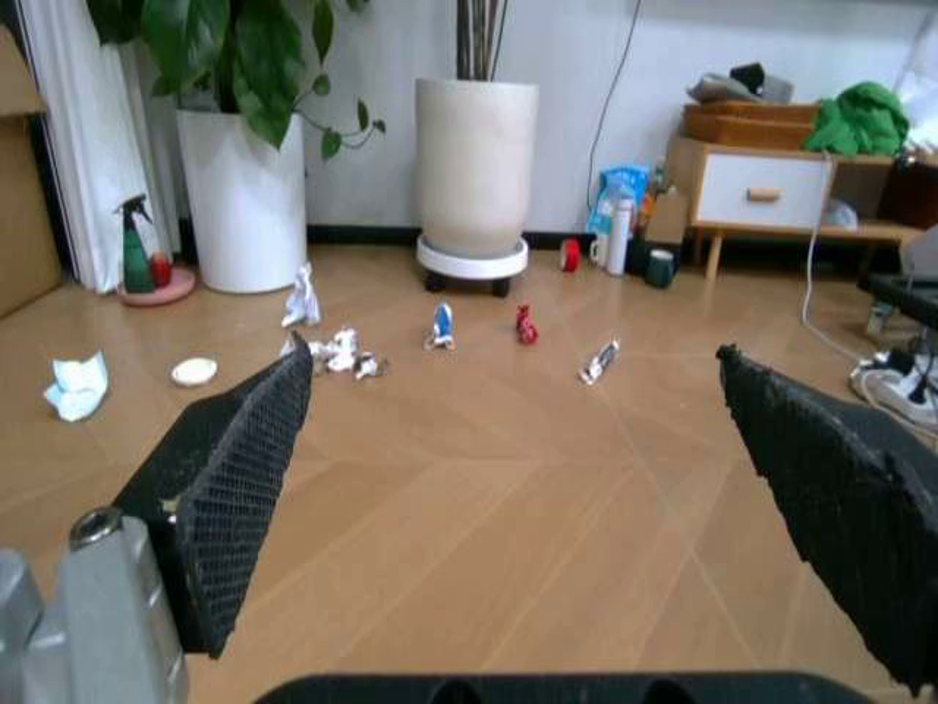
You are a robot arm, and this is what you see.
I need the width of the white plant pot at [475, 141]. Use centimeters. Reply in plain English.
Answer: 35.9 cm wide.
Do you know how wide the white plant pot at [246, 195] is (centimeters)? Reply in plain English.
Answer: I'd say 33.6 cm.
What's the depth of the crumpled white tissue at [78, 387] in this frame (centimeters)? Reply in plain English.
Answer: About 96.1 cm.
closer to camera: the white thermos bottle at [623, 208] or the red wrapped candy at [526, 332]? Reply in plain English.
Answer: That would be the red wrapped candy.
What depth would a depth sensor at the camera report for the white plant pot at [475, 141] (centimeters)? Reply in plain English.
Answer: 139.1 cm from the camera.
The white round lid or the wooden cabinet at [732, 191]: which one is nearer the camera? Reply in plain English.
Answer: The white round lid is closest.
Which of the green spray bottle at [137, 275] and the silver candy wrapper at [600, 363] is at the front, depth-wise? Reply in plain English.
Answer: Looks like the silver candy wrapper.
